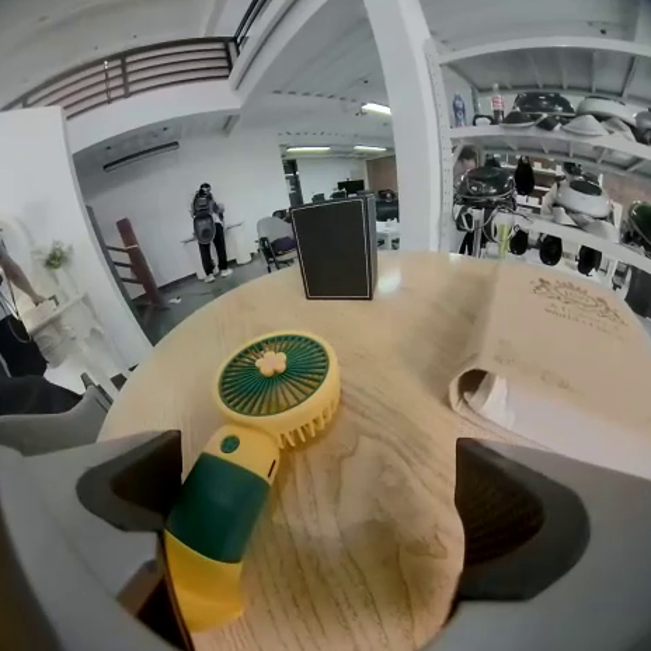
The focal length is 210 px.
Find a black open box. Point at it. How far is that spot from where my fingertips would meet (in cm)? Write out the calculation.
Where the fingertips would meet: pixel (295, 440), depth ~ 10.7 cm
Black open box: pixel (333, 249), depth ~ 22.9 cm
Ahead = object depth - fingertip depth = 22.9 - 10.7 = 12.2 cm
Right of the fingertips ~ 3.4 cm
Down from the fingertips ~ -15.6 cm
Total distance = sqrt(ahead**2 + right**2 + down**2) = sqrt(12.2**2 + 3.4**2 + (-15.6)**2) = 20.1 cm
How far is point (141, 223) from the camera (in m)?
2.792
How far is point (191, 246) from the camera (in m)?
3.283
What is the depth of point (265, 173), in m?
3.397
